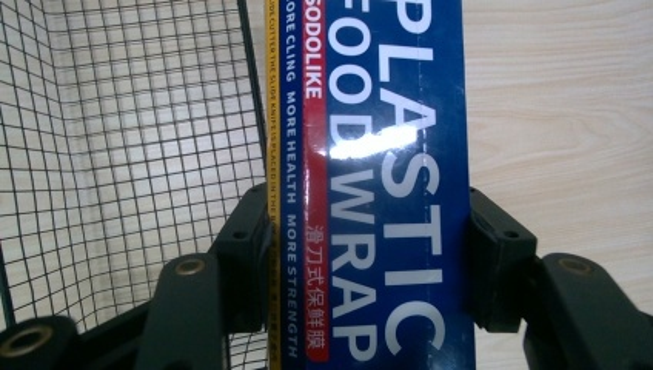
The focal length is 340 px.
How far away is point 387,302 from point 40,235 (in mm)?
280

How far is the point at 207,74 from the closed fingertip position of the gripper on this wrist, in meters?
0.199

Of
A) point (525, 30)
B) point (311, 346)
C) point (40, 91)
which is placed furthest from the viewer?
point (525, 30)

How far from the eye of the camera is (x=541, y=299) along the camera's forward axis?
0.217 ft

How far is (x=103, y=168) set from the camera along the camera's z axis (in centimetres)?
24.9

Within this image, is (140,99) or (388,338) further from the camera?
(140,99)

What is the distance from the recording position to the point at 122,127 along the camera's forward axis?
25.0 centimetres

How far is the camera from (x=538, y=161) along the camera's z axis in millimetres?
286

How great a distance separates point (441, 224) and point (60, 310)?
11.47 inches

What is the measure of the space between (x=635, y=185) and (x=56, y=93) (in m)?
0.483

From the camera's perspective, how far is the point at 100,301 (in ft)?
0.823

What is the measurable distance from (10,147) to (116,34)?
110 millimetres

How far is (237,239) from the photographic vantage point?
71 millimetres

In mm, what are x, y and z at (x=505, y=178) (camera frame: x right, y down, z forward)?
(152, -6, 283)

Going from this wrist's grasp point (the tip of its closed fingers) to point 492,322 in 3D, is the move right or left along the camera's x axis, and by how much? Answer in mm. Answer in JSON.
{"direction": "right", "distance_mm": 29}

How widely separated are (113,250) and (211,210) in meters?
0.078

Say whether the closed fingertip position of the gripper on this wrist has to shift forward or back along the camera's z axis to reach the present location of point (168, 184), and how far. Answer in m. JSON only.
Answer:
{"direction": "forward", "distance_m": 0.142}

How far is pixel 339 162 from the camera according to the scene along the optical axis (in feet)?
0.264

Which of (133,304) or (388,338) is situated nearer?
(388,338)

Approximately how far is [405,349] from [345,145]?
0.166 feet

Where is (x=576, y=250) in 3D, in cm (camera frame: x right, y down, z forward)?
(21.9, 5.7, 29.1)

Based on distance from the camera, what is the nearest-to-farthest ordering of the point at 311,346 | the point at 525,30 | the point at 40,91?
the point at 311,346 → the point at 40,91 → the point at 525,30

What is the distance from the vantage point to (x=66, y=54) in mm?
246

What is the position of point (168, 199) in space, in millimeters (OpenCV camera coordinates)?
(-121, 11, 256)

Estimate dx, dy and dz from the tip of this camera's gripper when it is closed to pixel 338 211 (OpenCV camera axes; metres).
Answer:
(-0.007, -0.001, -0.034)

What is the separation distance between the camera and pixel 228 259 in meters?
0.071

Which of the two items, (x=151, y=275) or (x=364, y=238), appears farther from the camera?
(x=151, y=275)
